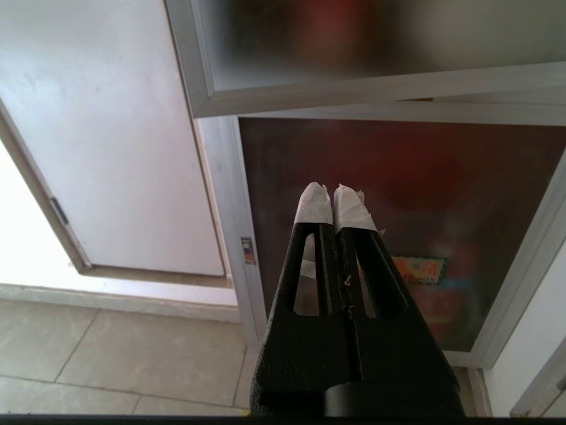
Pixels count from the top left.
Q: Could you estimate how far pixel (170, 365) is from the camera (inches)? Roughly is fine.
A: ~51 in
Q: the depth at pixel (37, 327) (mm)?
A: ~1441 mm
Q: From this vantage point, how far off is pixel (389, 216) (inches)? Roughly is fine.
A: ~30 in
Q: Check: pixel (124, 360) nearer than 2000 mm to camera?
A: Yes
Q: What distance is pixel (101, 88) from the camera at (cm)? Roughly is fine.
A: ~94 cm
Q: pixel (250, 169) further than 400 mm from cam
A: Yes
